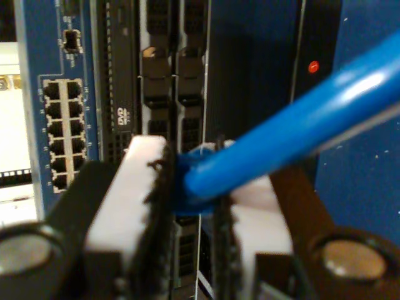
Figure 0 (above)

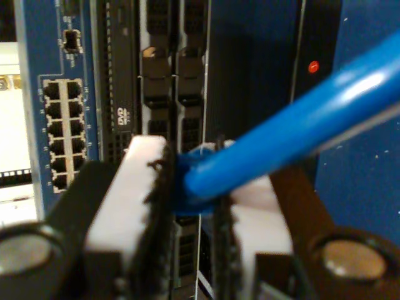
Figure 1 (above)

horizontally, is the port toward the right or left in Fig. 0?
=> left
